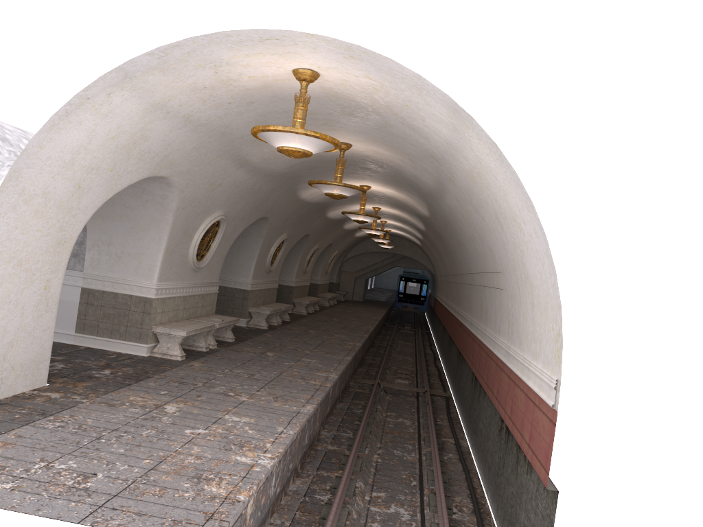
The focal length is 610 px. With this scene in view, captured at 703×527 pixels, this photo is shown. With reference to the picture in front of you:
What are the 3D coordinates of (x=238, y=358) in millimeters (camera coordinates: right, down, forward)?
(-2070, 1743, 11161)

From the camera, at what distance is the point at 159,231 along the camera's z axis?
10010 millimetres

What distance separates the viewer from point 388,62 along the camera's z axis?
558cm

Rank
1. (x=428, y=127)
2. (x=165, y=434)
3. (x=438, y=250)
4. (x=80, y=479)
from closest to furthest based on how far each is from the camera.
(x=80, y=479)
(x=165, y=434)
(x=428, y=127)
(x=438, y=250)

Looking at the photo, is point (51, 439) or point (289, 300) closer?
point (51, 439)

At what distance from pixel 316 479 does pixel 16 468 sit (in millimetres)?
4417

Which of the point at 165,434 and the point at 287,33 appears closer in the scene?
the point at 287,33

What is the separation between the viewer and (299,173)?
501 inches

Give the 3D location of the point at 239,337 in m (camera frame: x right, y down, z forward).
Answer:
(-2.57, 1.69, 13.94)

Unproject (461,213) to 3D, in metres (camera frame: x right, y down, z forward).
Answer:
(1.83, -0.84, 10.10)

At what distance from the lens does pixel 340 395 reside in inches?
534

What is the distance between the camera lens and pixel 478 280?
38.5 ft

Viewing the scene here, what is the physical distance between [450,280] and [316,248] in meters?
5.55

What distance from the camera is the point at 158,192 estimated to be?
9447 mm

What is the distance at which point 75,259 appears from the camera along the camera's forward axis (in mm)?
10291

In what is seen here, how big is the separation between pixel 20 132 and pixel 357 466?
960 cm

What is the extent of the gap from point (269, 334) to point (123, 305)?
5.41m

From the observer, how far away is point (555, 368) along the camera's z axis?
546 cm

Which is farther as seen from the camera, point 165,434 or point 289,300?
point 289,300

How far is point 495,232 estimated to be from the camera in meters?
7.92

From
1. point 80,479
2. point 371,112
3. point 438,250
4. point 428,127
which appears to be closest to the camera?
point 80,479

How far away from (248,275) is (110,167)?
29.4 ft

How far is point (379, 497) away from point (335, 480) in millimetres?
692
